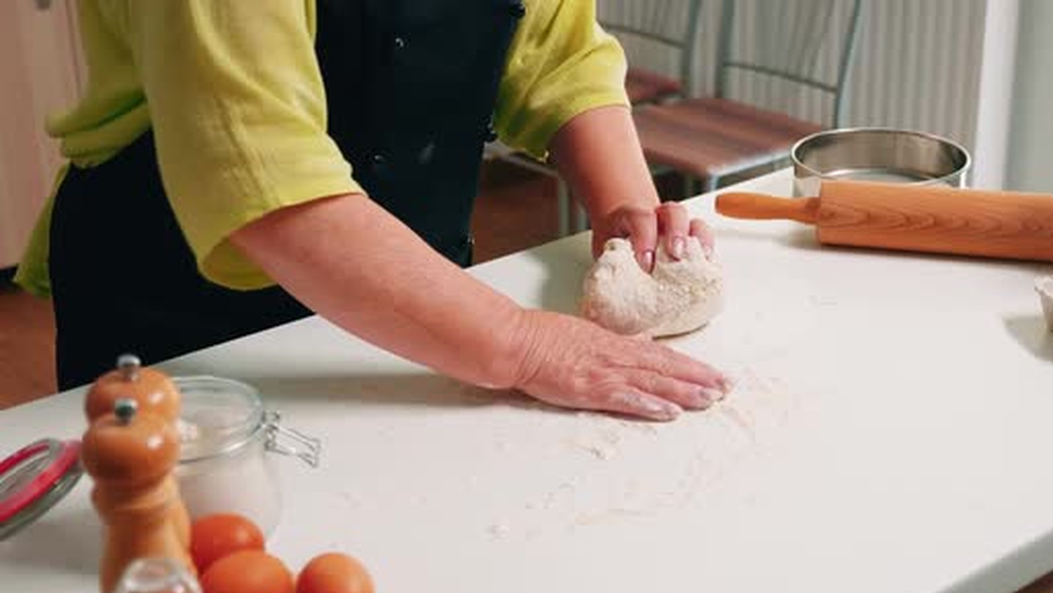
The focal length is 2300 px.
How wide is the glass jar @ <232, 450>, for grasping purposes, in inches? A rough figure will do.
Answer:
~4 in
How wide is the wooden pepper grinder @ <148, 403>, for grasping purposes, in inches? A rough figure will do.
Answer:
~2 in
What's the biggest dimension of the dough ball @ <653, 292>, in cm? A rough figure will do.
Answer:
~12 cm
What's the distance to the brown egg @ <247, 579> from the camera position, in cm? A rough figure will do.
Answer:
~150 cm
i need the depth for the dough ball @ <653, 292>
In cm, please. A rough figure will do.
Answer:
~203 cm
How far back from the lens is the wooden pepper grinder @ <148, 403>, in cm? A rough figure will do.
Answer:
~141 cm
